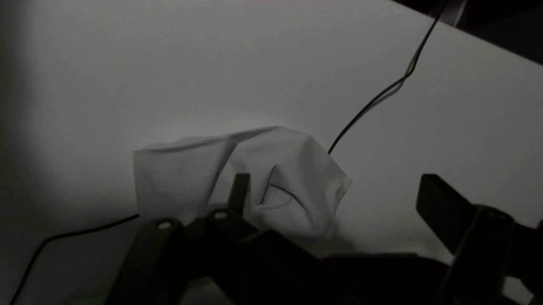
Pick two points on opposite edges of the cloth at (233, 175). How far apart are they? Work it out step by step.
Real span ≈ 27.7 cm
Edges: (133, 164), (347, 188)
Span in pixels = √((347 − 133)² + (188 − 164)²) = 215 px
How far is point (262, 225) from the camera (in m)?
0.37
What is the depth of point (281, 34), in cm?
34.0
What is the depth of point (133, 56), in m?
0.31
